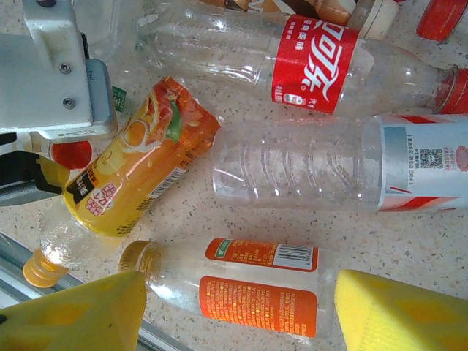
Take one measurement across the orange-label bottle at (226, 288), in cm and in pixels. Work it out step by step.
Physical size ~ 5.4 cm
Edges: (223, 321), (231, 239)
Size in the image = sqrt((231 - 223)**2 + (321 - 239)**2) = 82 px
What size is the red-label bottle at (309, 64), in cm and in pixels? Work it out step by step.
Physical size ~ 4.6 cm
Edges: (276, 56), (347, 74)
Size in the image = sqrt((347 - 276)**2 + (74 - 56)**2) = 73 px
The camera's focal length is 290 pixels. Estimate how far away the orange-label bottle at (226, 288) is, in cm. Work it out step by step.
Depth = focal length * physical size / size in the image = 290 * 5.4 / 82 = 19.1 cm
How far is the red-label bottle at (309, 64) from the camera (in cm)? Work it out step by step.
Depth = focal length * physical size / size in the image = 290 * 4.6 / 73 = 18.3 cm
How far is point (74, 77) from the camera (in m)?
0.151
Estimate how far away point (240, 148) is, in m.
0.187
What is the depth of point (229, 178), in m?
0.188
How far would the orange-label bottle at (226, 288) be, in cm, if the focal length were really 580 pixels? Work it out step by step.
Depth = focal length * physical size / size in the image = 580 * 5.4 / 82 = 38.2 cm
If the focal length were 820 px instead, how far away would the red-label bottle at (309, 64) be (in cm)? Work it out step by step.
Depth = focal length * physical size / size in the image = 820 * 4.6 / 73 = 51.7 cm
